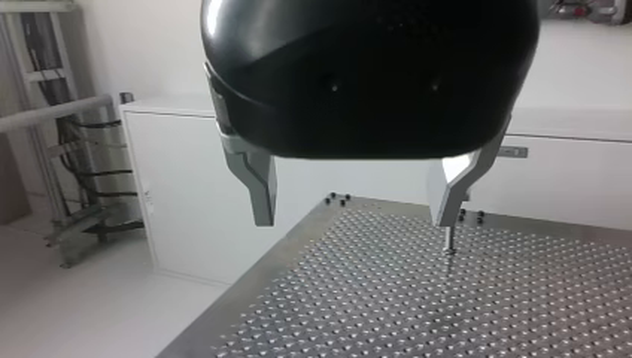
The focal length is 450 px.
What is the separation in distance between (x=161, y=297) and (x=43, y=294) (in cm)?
52.6

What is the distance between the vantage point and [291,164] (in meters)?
1.462

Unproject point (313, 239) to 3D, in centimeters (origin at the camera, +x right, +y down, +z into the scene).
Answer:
(-1.2, 7.3, 71.0)

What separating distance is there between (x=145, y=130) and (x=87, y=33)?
700mm

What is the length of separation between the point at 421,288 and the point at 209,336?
26.4cm

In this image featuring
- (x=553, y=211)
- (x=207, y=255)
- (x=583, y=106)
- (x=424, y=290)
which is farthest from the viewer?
(x=207, y=255)

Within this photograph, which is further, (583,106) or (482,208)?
(583,106)

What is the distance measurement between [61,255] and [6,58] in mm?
900

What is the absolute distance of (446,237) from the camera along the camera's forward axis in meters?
0.657

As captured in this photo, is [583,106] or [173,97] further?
[173,97]

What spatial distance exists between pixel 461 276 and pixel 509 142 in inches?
26.45

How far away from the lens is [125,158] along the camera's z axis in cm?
224.2

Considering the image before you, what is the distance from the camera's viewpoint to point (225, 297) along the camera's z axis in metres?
0.571

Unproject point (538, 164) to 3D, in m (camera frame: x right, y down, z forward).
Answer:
(0.548, -0.071, 1.144)

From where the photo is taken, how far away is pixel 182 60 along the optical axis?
1.876 metres

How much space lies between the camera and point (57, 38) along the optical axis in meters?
1.990

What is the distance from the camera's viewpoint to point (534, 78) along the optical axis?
54.27 inches

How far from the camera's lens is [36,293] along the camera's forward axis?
1.943 meters

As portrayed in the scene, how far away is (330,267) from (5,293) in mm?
1935

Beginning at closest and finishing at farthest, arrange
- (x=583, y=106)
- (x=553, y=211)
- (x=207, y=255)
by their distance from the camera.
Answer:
(x=553, y=211) < (x=583, y=106) < (x=207, y=255)

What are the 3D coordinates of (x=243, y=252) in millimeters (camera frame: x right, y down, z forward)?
(-296, 228, 1732)

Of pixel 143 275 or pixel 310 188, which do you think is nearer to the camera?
pixel 310 188

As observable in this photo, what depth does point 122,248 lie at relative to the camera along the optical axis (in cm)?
228.5
